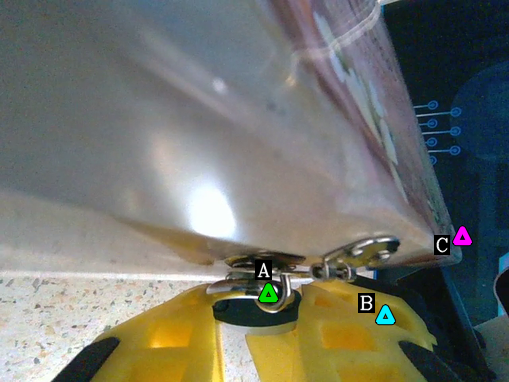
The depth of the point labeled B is twelve centimetres.
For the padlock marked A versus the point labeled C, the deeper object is the point labeled C.
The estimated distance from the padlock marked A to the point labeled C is sixty-three centimetres.
